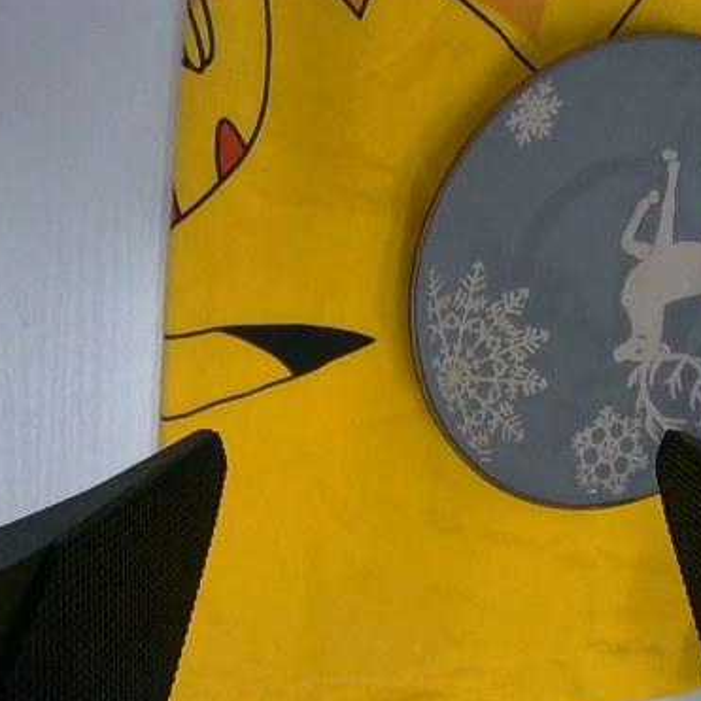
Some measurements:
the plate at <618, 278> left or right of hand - right
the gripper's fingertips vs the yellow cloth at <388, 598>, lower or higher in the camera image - higher
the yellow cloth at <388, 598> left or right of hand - left
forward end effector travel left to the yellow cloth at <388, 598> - 5.6 centimeters
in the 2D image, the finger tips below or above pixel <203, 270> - below
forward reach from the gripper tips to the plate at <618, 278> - 15.9 centimeters
